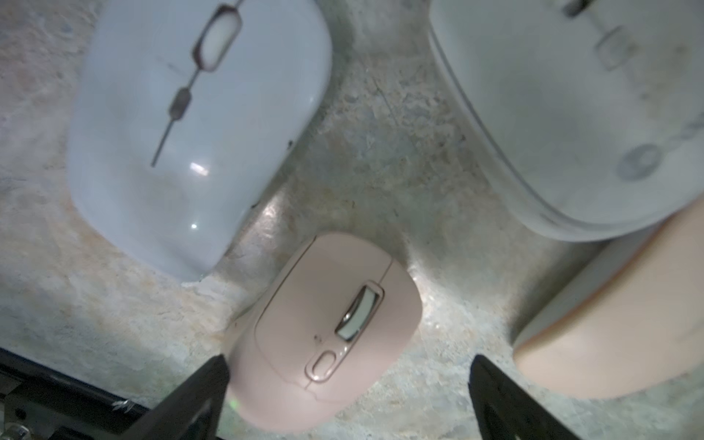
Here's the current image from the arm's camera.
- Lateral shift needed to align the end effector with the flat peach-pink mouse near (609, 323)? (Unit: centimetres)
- It's 10.1 cm right.
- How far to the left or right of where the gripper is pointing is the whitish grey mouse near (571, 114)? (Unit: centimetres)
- Just about 5.6 cm right.
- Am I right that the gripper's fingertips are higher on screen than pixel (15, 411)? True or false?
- True.
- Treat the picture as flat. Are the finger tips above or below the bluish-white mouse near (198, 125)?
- In the picture, the finger tips are below the bluish-white mouse near (198, 125).
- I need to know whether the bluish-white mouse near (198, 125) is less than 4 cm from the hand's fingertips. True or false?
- False
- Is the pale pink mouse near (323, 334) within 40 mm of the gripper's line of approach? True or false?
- True
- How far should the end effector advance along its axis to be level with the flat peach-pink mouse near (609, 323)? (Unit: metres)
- 0.005 m in the pointing direction.
